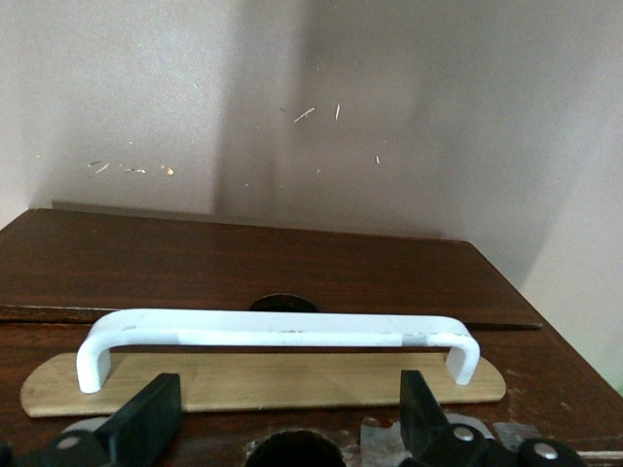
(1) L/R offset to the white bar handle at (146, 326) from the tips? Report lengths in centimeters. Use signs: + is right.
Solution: -5.2
